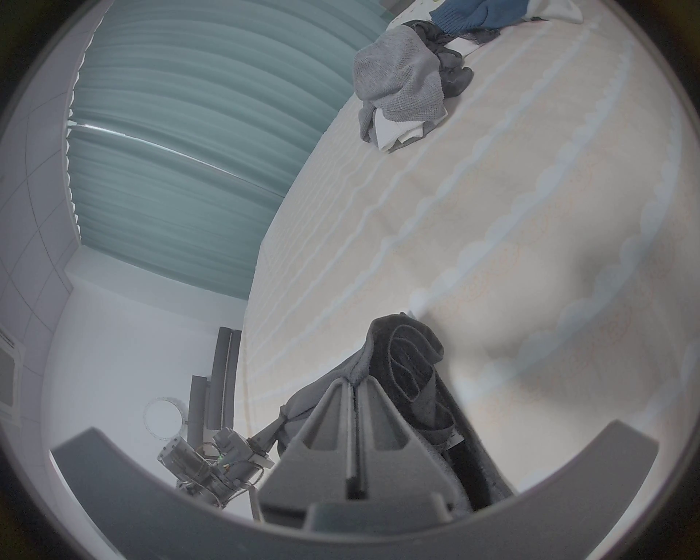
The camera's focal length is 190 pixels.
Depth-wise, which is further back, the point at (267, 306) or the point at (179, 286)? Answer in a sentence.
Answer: Of the point at (267, 306) and the point at (179, 286), the more distant from the viewpoint is the point at (179, 286).
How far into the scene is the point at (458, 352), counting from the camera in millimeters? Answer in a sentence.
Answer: Measured from the camera, the point at (458, 352) is 116 millimeters away.
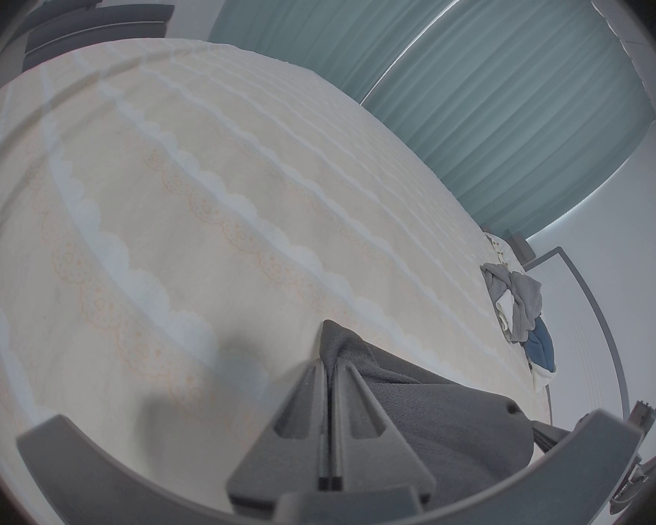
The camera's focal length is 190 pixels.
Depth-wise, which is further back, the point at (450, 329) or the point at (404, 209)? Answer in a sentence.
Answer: Of the point at (450, 329) and the point at (404, 209), the more distant from the viewpoint is the point at (404, 209).
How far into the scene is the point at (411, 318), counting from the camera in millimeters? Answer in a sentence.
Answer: Measured from the camera, the point at (411, 318) is 163 millimeters away.
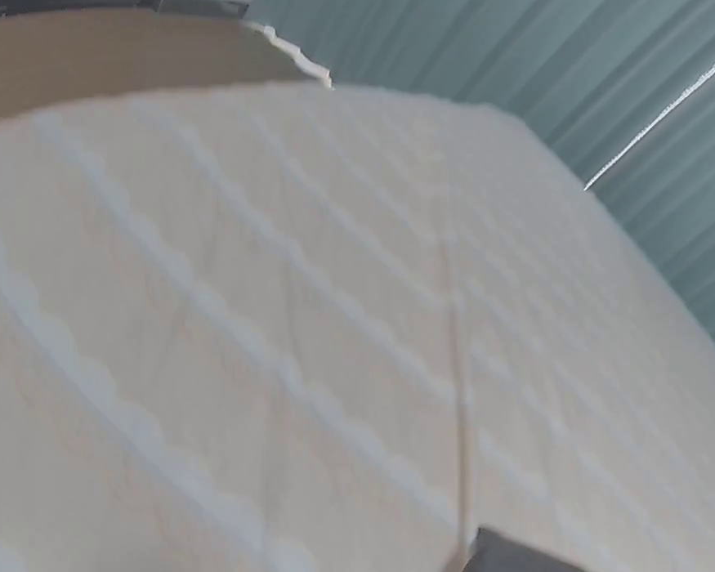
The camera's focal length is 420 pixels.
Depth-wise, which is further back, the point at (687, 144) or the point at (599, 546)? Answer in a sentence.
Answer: Of the point at (687, 144) and the point at (599, 546), the more distant from the viewpoint is the point at (687, 144).
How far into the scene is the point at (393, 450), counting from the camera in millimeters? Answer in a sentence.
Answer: Measured from the camera, the point at (393, 450) is 214 millimeters away.
